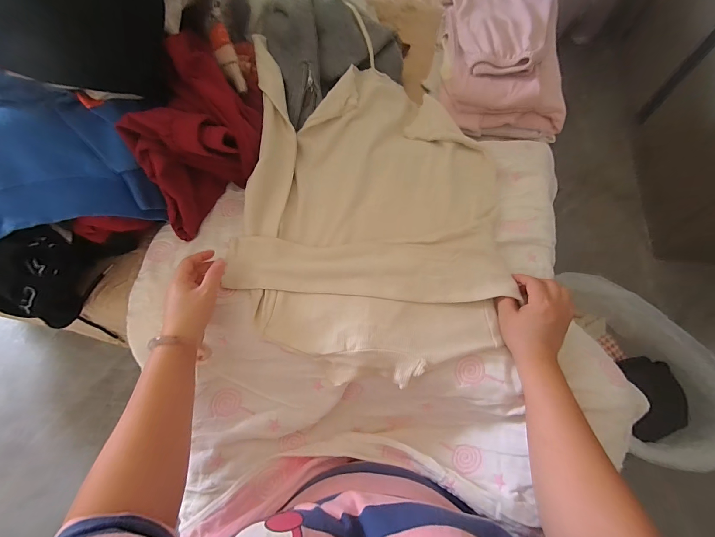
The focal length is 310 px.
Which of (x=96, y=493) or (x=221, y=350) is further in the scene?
(x=221, y=350)

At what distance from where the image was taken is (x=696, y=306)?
2.701 ft

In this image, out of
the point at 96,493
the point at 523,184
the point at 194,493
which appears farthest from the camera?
the point at 523,184

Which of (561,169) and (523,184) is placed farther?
(561,169)

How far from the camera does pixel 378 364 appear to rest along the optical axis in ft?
1.363

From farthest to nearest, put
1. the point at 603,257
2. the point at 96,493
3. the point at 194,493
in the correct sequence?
the point at 603,257 → the point at 194,493 → the point at 96,493

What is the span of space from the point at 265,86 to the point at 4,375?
1109 millimetres

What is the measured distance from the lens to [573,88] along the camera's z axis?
48.08 inches

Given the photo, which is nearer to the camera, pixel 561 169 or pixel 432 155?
pixel 432 155

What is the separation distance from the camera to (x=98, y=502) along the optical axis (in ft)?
0.911

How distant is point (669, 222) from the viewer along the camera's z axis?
2.955 ft

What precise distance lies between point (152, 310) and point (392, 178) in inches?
17.07

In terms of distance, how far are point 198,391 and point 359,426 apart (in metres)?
0.240

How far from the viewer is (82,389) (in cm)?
82.2

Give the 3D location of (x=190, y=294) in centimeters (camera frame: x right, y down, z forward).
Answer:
(-21.1, 3.3, 38.9)

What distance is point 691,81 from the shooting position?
2.837ft

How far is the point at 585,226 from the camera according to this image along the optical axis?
1.079 m

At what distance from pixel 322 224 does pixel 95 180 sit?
12.72 inches

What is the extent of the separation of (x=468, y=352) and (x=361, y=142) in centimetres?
39.1

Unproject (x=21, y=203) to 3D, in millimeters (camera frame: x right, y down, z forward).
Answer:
(-429, -83, 393)

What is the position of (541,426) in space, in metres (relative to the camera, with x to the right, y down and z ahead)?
(0.205, 0.175, 0.341)

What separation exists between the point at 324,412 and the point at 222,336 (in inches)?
7.34

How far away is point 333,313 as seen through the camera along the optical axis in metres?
0.450
